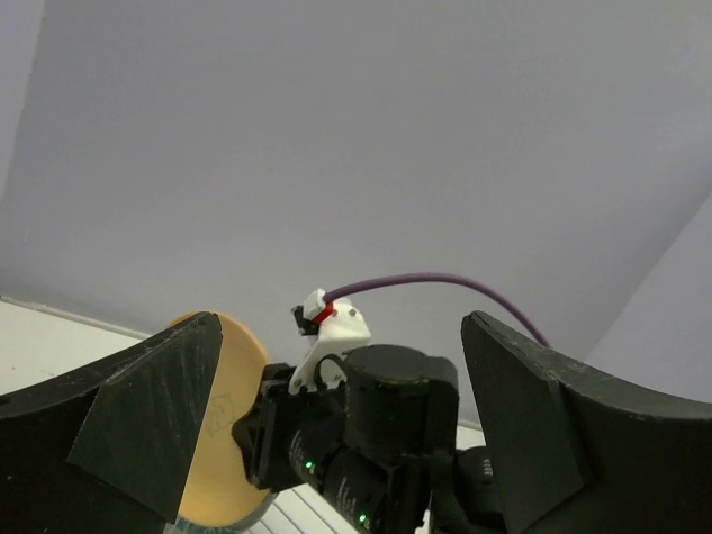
> camera to the point at x=690, y=78 distance pls
(Unit: metres)
roughly 0.777m
> Do you think the point at x=207, y=105 or the point at x=511, y=236 is closer to the camera?
the point at x=207, y=105
> From the camera, how far is the point at x=573, y=423, in metres?
roughly 0.075m
> What distance separates the point at x=45, y=156 from the camera, in metres?
roughly 0.629m
> Tell me how far it is between the point at x=690, y=78 and the point at x=511, y=236. (Unit: metres)
roughly 0.412m
> Is the gap between the camera and the point at x=415, y=392 smaller than 0.37m? (Y/N)
Y
> The point at x=354, y=454 — depth, in metres?
roughly 0.284m
> Give an estimate of the distance between the point at x=354, y=454 and the point at x=415, y=392. (Unit: metres)
roughly 0.072m
